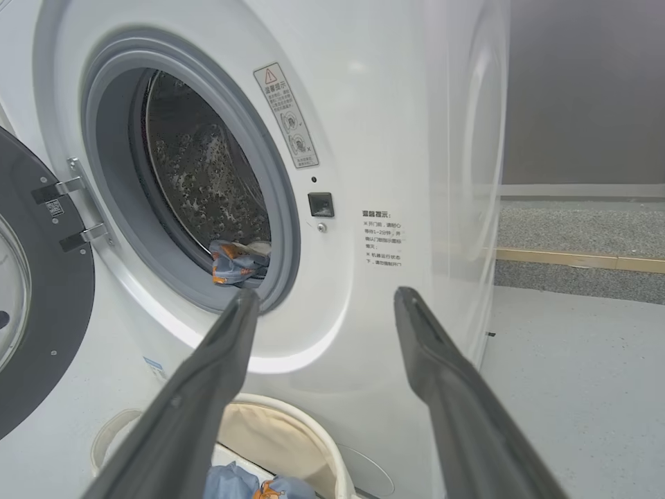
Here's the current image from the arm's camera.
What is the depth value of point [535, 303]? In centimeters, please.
86.1 cm
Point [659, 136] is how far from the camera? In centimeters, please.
86.8 cm
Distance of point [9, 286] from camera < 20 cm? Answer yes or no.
no
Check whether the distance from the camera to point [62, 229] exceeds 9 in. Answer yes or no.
yes
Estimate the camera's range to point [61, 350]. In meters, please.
0.485 m
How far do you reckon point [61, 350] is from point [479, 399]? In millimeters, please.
614 mm
